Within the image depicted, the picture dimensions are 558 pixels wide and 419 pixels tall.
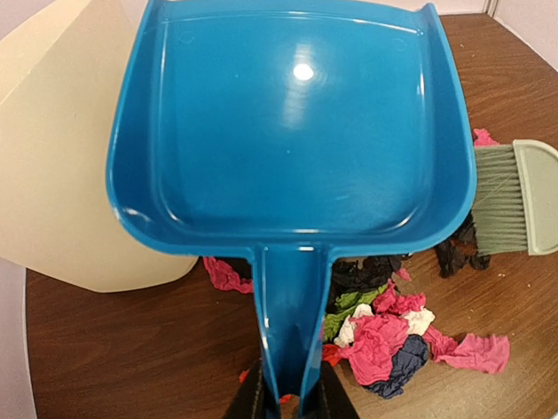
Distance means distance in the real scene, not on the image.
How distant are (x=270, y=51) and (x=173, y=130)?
49 mm

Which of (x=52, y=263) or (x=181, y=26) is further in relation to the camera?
(x=52, y=263)

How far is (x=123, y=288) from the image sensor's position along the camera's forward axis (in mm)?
299

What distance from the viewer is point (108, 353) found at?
28.9 cm

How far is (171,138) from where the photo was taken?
0.344ft

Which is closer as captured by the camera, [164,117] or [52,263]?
[164,117]

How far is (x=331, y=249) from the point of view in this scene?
76 mm

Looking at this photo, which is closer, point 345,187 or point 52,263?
point 345,187

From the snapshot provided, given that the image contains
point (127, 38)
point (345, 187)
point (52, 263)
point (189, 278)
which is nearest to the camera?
point (345, 187)

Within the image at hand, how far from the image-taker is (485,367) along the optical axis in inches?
8.75

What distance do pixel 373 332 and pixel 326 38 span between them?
0.727 ft

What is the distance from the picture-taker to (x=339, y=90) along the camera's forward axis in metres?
0.11

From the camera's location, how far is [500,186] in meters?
0.23

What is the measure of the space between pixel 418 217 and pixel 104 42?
19.4cm

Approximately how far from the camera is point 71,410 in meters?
0.26

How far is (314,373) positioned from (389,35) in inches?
5.13

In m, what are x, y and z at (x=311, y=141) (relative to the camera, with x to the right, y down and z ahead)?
(0.012, -0.024, 0.106)

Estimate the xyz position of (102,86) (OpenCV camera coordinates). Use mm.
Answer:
(-105, -73, 146)

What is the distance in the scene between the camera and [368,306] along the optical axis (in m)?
0.25

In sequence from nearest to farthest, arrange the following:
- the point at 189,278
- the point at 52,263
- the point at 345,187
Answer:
the point at 345,187 < the point at 52,263 < the point at 189,278

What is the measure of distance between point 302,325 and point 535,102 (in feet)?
1.90

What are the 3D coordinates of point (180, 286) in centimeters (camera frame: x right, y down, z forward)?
(-11.2, 8.6, 31.8)

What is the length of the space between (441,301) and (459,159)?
237 millimetres
